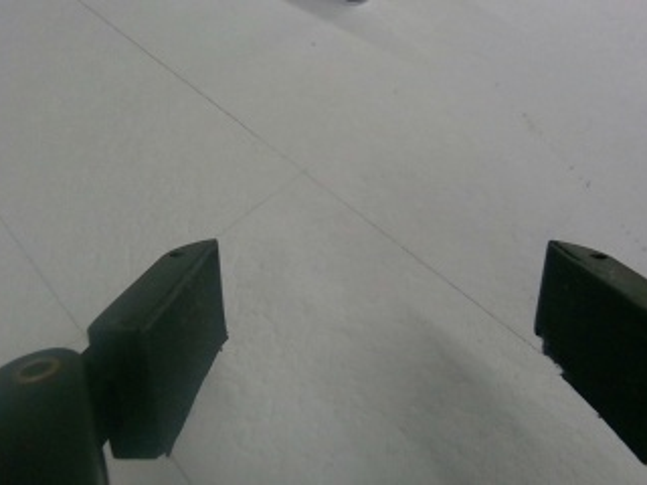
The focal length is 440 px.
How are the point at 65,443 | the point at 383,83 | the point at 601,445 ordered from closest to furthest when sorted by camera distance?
the point at 65,443 < the point at 601,445 < the point at 383,83

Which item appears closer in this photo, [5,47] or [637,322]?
[637,322]

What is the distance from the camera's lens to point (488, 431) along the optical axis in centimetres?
11.8

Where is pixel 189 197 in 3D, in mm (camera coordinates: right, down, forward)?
(-50, -17, 167)

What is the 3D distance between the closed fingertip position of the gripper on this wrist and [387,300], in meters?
0.032

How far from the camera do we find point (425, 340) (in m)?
0.133

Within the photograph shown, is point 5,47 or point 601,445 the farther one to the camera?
point 5,47

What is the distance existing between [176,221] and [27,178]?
6.7cm

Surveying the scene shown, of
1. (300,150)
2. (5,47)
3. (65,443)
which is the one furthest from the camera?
(5,47)

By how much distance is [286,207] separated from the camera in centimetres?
16.3

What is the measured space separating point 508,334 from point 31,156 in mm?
192

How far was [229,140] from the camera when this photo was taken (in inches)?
7.20

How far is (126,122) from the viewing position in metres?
0.191

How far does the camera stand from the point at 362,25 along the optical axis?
0.225 meters

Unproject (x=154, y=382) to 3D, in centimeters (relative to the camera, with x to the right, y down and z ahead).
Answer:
(-2.6, 2.1, 6.8)

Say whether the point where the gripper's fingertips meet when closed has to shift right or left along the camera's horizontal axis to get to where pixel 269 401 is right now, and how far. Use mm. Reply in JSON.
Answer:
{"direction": "left", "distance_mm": 28}

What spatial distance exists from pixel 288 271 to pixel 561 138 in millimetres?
125

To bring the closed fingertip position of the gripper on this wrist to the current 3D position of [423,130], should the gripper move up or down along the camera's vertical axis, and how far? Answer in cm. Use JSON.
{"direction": "up", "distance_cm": 5.3}

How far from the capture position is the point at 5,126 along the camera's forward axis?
19.2 cm

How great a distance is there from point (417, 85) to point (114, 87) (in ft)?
0.454

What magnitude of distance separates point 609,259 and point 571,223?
7.9 cm

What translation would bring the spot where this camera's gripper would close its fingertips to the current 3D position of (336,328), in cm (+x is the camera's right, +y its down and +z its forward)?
(-0.9, 2.0, 2.4)

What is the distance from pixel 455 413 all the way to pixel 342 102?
134 millimetres

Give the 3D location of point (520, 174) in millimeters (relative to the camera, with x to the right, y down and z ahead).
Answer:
(77, -26, 167)

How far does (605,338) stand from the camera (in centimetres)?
7.5

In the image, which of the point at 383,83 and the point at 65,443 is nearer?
the point at 65,443

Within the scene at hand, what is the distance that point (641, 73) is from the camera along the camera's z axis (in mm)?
197
